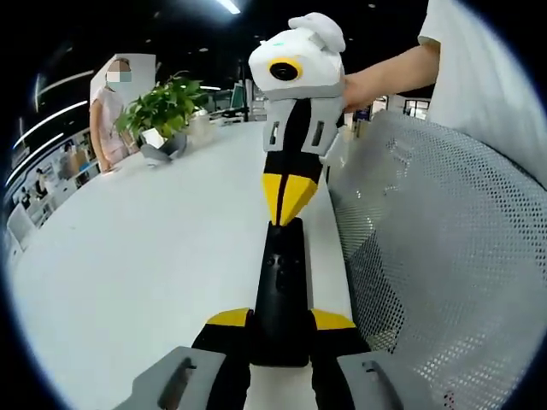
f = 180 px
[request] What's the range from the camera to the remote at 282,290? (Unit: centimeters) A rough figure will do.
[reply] 13
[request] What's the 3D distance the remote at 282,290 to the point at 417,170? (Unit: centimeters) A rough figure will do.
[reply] 17
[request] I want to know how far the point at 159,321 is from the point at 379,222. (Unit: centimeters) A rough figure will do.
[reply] 23
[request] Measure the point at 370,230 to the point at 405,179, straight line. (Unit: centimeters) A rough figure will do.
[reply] 7
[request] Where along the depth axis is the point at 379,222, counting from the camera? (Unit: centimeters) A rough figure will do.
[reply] 17
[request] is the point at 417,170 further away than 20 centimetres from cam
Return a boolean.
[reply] False
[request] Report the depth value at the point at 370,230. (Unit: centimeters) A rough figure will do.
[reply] 18
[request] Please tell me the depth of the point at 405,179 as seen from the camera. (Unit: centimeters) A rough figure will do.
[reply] 15
